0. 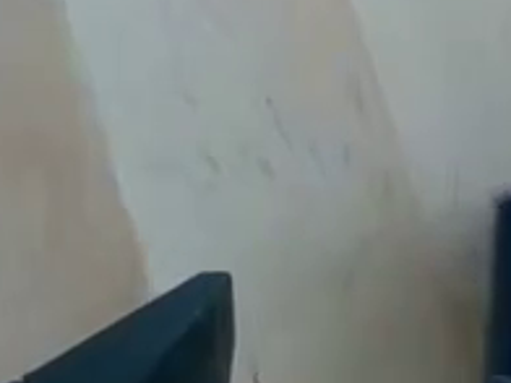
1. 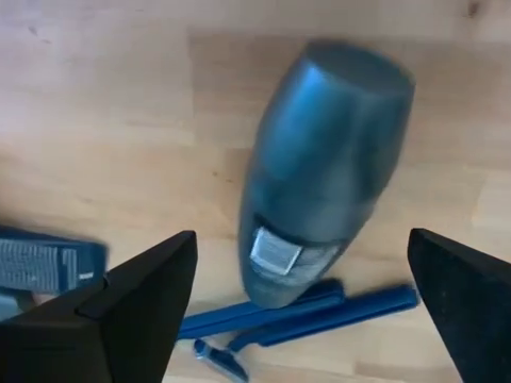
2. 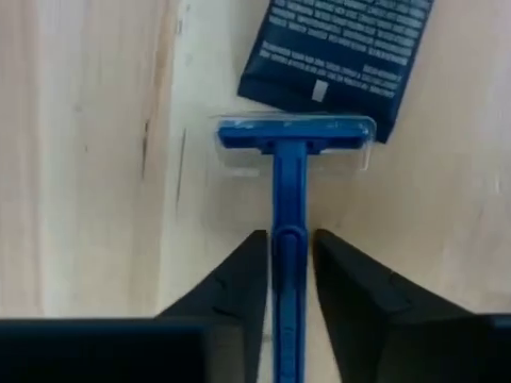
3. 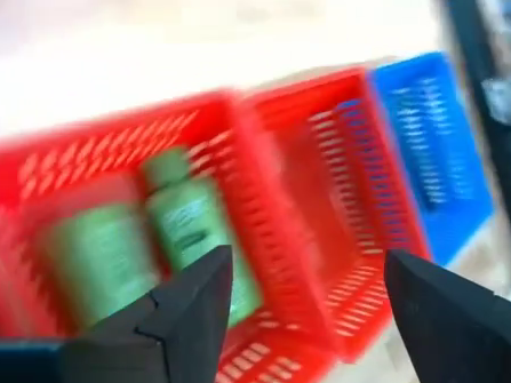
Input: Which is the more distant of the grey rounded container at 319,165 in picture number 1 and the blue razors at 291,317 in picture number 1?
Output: the blue razors
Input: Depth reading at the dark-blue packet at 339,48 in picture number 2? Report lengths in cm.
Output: approximately 8.8 cm
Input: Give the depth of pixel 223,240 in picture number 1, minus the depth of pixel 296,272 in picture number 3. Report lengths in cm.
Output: -3.9 cm
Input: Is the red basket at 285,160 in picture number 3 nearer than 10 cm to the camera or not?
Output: no
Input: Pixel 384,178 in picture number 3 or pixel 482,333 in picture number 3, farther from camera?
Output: pixel 384,178 in picture number 3
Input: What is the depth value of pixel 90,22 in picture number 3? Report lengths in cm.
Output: approximately 22.5 cm
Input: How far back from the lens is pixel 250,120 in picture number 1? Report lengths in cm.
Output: approximately 13.5 cm
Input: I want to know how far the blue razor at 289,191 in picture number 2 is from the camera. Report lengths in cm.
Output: approximately 9.3 cm
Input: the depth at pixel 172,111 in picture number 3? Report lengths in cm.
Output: approximately 16.6 cm
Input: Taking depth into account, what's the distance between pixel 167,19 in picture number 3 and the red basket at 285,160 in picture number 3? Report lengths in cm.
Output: approximately 12.8 cm
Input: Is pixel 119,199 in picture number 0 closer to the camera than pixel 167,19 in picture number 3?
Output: yes
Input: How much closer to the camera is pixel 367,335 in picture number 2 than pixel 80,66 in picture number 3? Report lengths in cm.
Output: 15.3 cm
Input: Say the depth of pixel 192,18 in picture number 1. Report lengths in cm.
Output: approximately 12.2 cm
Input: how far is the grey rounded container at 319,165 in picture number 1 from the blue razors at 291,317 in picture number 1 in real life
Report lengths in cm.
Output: approximately 10.2 cm
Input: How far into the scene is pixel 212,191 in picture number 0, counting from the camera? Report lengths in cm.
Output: approximately 14.2 cm
